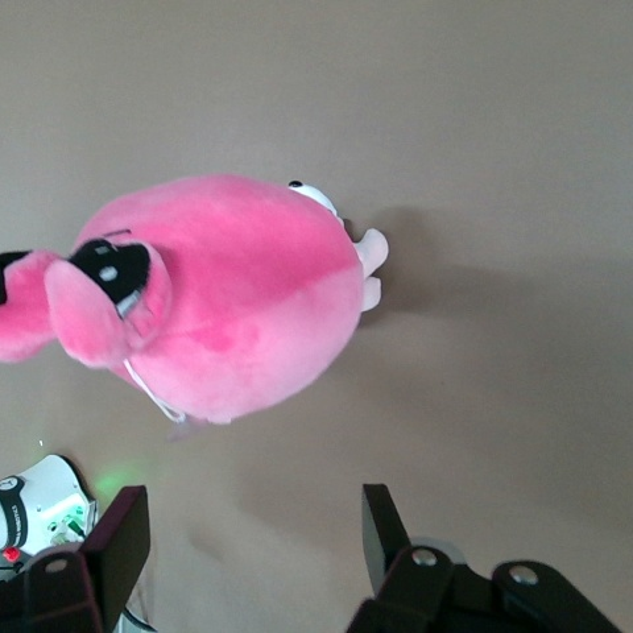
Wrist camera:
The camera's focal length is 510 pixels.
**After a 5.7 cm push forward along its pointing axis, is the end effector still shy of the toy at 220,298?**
yes

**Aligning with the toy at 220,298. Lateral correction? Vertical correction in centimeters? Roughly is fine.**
left: 3; up: 6

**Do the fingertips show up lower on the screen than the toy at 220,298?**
yes

